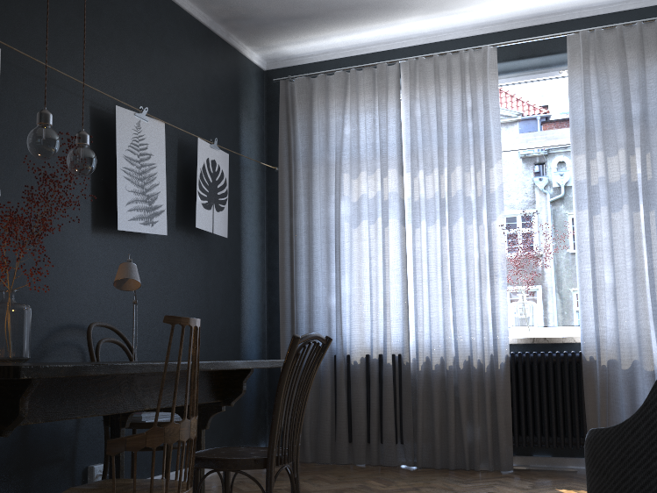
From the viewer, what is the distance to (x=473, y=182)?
5.18 meters

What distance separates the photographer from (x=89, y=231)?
12.9 feet

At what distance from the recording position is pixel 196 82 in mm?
5073

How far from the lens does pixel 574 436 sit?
4.85 meters

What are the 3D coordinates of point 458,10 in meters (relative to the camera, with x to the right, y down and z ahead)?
(0.86, -1.56, 5.22)

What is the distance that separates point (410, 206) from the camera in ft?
17.4

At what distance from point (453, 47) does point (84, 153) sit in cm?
335

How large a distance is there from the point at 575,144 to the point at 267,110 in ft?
7.60

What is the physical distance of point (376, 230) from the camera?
542 centimetres

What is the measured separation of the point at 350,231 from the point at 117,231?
1.84 metres

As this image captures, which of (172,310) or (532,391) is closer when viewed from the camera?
(172,310)

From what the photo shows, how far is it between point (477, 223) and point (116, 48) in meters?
2.47

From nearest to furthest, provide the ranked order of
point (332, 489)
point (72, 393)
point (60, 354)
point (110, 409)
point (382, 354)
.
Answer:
point (72, 393) → point (110, 409) → point (60, 354) → point (332, 489) → point (382, 354)

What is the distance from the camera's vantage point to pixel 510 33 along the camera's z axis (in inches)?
213

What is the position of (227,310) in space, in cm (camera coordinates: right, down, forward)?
(-68, 44, 525)

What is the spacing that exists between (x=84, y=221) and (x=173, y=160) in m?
0.96

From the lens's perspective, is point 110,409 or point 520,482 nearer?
point 110,409

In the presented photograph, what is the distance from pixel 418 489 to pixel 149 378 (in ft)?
7.09

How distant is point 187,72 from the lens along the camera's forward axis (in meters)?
4.97

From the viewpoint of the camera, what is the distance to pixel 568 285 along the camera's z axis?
5.26m

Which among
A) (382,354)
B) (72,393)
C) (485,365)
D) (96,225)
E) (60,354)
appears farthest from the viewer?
(382,354)

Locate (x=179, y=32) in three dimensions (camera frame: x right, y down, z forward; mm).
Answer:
(-940, -1345, 4909)

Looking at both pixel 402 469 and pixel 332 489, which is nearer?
pixel 332 489
